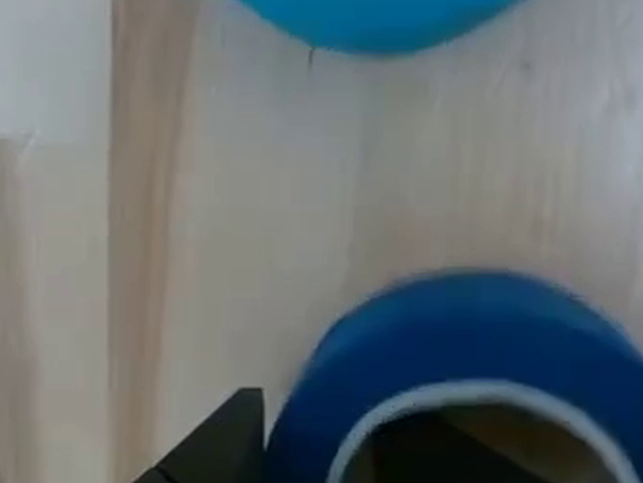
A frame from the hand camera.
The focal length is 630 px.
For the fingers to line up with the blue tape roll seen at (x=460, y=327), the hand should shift 1.5 cm right.
